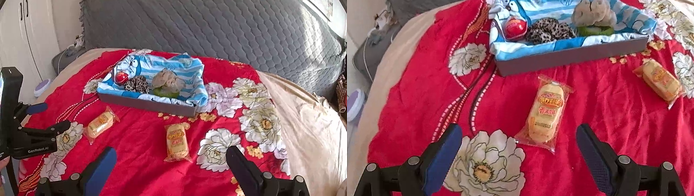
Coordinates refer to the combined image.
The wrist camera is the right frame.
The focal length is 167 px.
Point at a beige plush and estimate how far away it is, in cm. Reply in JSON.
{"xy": [593, 13], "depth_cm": 27.3}
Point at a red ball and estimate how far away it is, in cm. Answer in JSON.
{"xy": [515, 26], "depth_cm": 31.8}
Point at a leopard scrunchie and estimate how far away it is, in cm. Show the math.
Pixel: (550, 31)
Edges: (525, 34), (569, 25)
Span in pixels = sqrt((569 - 525)^2 + (34 - 25)^2) = 45 px
Actual span ≈ 8.9 cm
Distance = focal length * actual span / span in pixels = 167 * 8.9 / 45 = 33.0 cm
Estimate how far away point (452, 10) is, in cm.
48.5
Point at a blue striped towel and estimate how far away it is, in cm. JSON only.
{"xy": [550, 2], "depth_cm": 40.3}
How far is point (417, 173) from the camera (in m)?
0.061
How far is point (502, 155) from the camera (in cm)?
20.8
